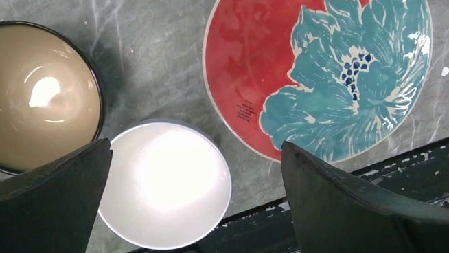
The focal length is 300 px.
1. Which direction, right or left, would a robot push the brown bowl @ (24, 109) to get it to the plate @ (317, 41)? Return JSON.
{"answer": "right"}
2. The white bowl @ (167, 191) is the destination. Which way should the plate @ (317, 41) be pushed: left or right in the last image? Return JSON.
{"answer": "left"}
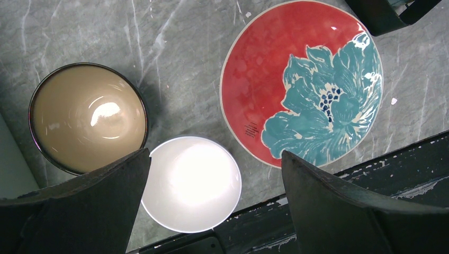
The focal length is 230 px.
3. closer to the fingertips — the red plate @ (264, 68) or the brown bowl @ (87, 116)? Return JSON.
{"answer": "red plate"}
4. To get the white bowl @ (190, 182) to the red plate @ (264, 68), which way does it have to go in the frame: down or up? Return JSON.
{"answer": "up"}
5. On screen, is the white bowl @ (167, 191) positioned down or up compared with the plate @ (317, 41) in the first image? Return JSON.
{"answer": "down"}
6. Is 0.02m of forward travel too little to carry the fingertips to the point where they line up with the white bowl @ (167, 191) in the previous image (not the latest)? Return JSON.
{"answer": true}
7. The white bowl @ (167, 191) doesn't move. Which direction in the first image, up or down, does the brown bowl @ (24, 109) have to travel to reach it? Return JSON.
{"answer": "down"}
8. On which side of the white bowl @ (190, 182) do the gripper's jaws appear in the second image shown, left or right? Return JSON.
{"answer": "right"}
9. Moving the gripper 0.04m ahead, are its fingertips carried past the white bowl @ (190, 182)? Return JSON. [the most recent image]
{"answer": false}
